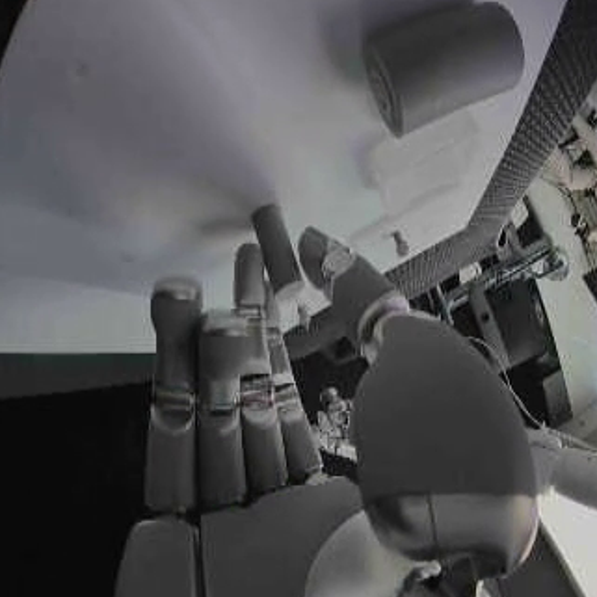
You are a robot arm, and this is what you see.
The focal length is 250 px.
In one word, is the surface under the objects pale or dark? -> Pale
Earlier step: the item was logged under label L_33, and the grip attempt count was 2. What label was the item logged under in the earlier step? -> Label L_33
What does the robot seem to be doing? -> It seems to be grasping a small cylinder between its thumb and fingers.
Estimate depth: the grey cylinder seen at (441, 67). -> 6.3cm.
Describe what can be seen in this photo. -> A robot hand with jointed fingers and a large thumb reaches over a pale, smooth surface, with a small cylinder by its fingertips. A thicker cylinder lies further away, near a border with a fine mesh pattern. Cluttered equipment and cables are visible off to the right.
Can you tell how far the surface at (179, 129) is from the camera? -> 8.5cm.
